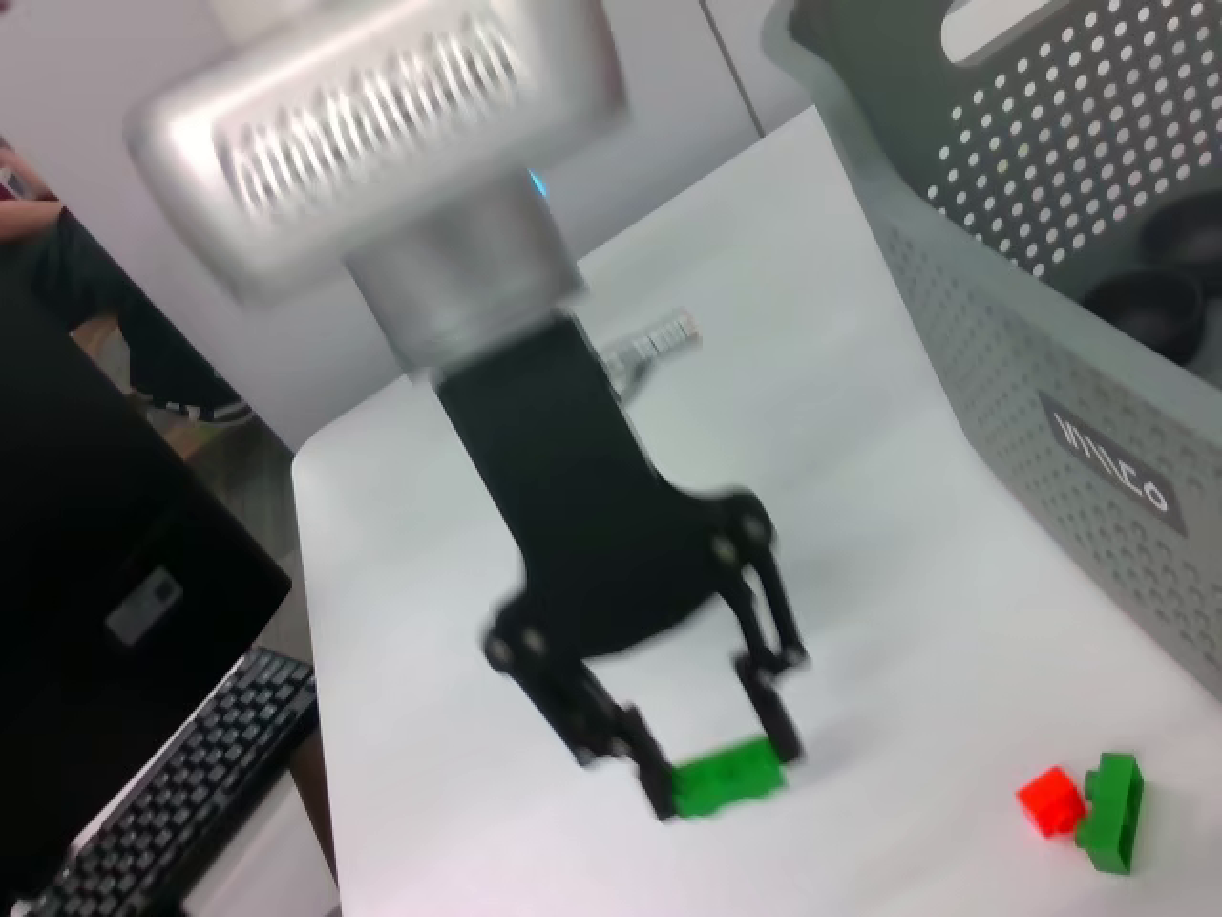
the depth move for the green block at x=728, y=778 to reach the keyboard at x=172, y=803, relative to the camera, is farther
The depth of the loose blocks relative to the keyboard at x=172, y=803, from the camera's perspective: closer.
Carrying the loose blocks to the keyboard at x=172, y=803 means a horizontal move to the left in the frame.
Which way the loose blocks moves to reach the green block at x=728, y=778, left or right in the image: left.
